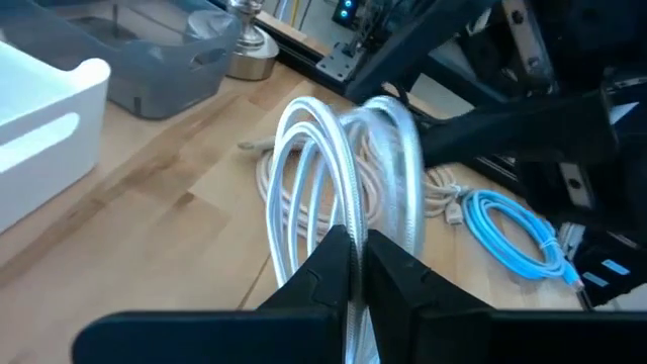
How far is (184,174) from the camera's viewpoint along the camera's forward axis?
287 mm

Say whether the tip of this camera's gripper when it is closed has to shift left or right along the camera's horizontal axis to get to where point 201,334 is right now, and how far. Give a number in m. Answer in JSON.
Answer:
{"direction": "left", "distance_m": 0.024}

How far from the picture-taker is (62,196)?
228mm

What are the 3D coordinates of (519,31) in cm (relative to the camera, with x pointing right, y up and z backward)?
(7.9, 6.3, -13.2)

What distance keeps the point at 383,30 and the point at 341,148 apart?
40.8cm

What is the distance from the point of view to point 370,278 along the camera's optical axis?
0.293 feet

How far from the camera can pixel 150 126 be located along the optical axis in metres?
0.310

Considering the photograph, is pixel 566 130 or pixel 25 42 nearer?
pixel 566 130

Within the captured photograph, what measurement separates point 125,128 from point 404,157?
281 mm

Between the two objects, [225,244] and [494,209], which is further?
[494,209]

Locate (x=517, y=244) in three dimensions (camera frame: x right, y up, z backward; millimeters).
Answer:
(253, -78, -431)

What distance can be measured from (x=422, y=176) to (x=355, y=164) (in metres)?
0.024

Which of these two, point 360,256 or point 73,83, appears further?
point 73,83

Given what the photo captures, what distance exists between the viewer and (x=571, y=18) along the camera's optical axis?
121mm

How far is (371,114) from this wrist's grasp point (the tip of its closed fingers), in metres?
0.052

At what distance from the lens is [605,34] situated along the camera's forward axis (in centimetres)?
11.9

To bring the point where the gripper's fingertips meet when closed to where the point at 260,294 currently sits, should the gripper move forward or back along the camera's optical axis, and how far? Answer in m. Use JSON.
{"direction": "forward", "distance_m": 0.128}

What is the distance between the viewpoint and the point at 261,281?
246 mm

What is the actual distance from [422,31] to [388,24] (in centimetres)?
36.9

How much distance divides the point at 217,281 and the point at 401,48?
19.5 cm

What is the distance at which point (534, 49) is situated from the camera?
132mm

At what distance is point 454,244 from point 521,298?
9.0cm

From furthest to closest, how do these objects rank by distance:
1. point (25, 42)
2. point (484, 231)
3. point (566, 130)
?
point (484, 231) > point (25, 42) > point (566, 130)

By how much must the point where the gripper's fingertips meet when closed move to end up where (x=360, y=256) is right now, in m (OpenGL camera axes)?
(0.000, -0.002, 0.014)

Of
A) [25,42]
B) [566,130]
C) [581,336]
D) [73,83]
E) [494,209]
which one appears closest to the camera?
[581,336]

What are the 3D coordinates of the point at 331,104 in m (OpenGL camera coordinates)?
(0.007, 0.122, -0.494)

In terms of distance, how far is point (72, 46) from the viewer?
11.18 inches
